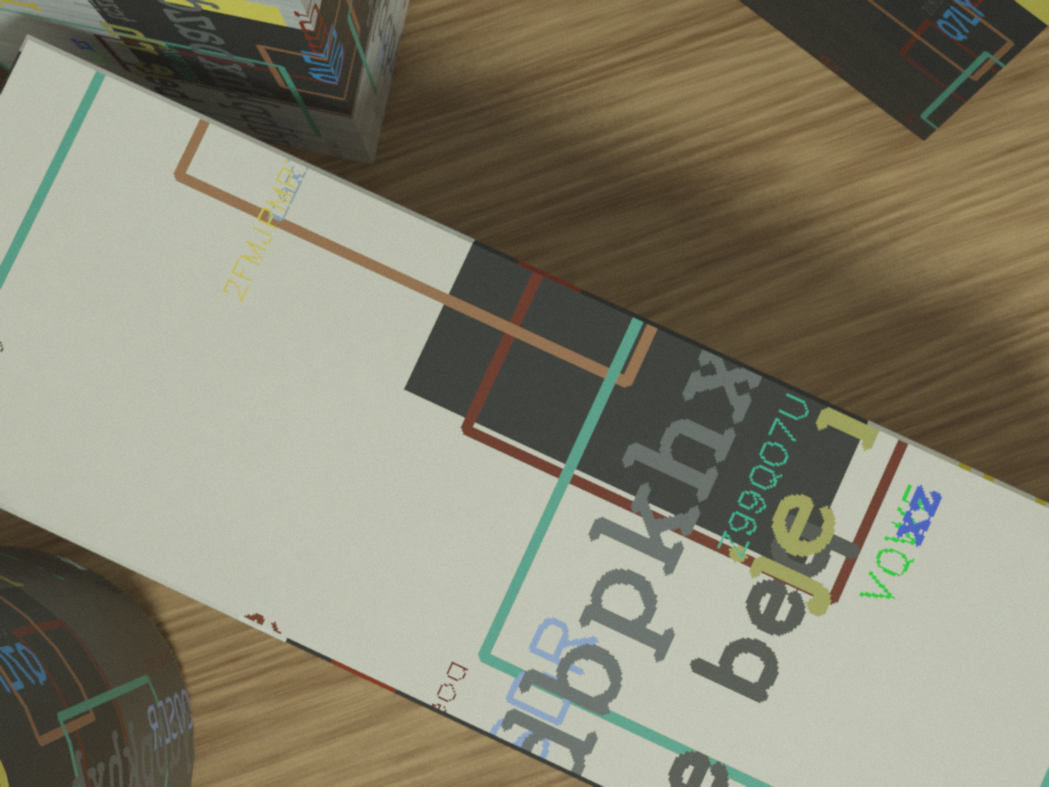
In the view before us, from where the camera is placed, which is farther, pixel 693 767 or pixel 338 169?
pixel 338 169

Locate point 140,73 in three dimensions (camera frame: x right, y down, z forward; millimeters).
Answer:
(-64, -53, 260)

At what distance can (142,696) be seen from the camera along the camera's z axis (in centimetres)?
25.5

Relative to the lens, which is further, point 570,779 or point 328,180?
point 570,779

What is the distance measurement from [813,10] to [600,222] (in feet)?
0.178

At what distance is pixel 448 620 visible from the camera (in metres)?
0.222

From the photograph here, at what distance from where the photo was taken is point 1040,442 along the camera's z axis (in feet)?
0.957

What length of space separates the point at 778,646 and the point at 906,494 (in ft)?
0.093

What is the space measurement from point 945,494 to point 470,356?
0.232ft

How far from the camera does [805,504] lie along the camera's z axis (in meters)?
0.223

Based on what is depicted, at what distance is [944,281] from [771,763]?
0.113 metres

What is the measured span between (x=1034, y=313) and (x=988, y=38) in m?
0.070

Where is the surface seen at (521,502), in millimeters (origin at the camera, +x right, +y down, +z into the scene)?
(0, 16, 224)

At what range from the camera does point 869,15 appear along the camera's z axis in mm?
263

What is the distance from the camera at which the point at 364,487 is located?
0.224 meters

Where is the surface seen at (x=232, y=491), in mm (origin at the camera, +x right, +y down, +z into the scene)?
(-42, 14, 224)

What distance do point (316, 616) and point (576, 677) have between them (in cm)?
3.8

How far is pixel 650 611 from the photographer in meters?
0.222

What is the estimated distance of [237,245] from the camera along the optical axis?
0.743ft

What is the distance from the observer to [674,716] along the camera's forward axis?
0.726ft

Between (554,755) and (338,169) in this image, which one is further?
(338,169)
